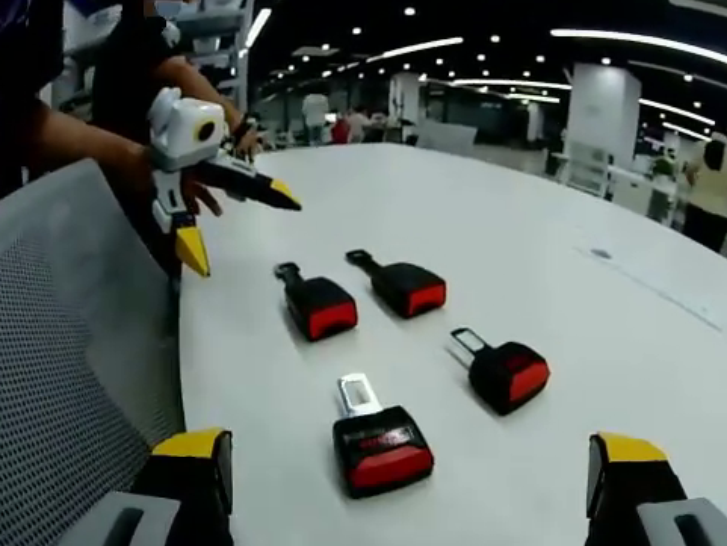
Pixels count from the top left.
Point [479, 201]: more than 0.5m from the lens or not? yes
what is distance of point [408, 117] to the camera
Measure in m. ~5.63m
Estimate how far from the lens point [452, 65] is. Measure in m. ~5.23m
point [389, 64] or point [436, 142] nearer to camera point [436, 142]
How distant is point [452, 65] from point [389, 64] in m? ~1.26m
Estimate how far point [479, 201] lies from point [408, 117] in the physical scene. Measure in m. ~5.72m
